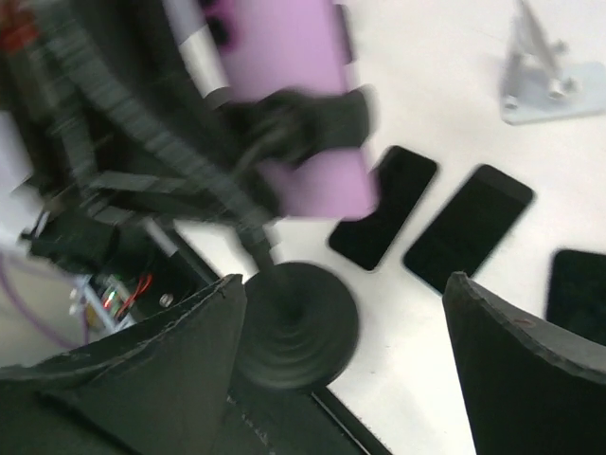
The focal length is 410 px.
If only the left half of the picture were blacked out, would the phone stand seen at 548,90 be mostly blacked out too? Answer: no
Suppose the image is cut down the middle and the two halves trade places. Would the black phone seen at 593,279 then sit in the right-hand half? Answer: no
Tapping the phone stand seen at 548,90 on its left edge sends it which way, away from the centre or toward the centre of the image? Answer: away from the centre
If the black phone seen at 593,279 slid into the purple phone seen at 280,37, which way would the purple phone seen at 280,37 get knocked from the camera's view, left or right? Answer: left
